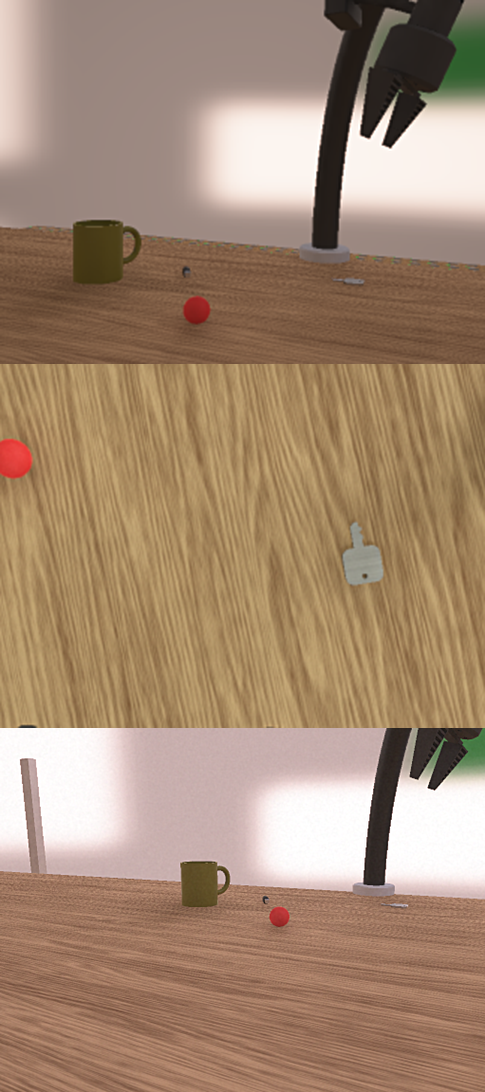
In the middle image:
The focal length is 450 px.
<question>What depth does the camera see the ball located at (11, 458) at? (Unit: centimetres) Digits only.</question>
<answer>31.8</answer>
<question>Guess how far the point at (50, 590) is from the lens. (Unit: centimetres) Digits only.</question>
<answer>33.9</answer>
<question>Quick one: depth of the point at (300, 420)? (Unit: centimetres) Digits only.</question>
<answer>35.7</answer>
